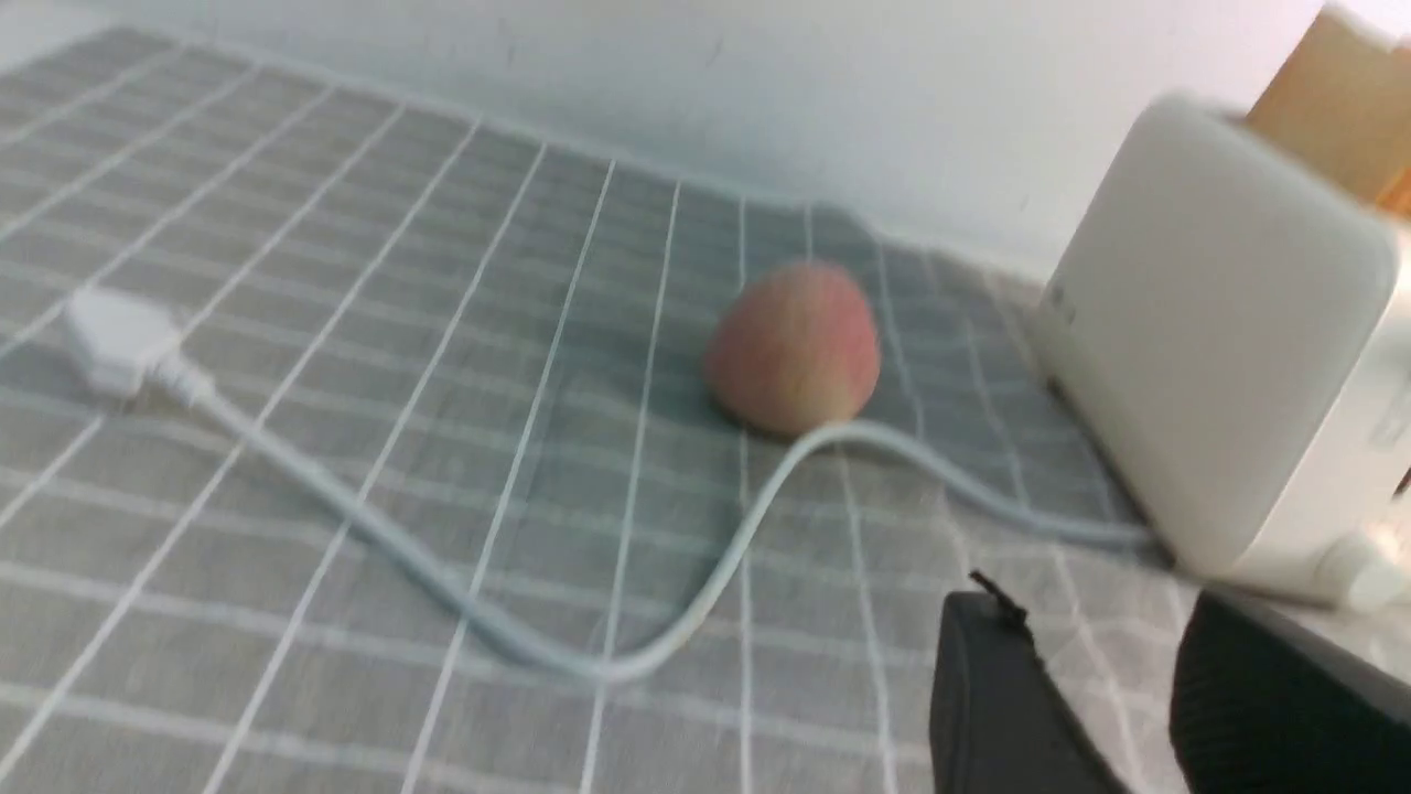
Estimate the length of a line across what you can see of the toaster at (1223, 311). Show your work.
Real size ≈ 21.7 cm
Endpoints: (1223, 118), (1223, 579)
Size in pixels = 579 − 118 = 461 px
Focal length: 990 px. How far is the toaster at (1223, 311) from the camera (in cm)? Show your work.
Depth = focal length × real size / size in pixels = 990 × 21.7 / 461 = 46.6 cm
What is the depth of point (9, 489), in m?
0.298
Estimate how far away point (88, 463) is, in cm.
31.5
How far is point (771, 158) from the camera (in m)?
0.750
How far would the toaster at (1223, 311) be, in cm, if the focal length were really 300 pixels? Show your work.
Depth = focal length × real size / size in pixels = 300 × 21.7 / 461 = 14.1 cm
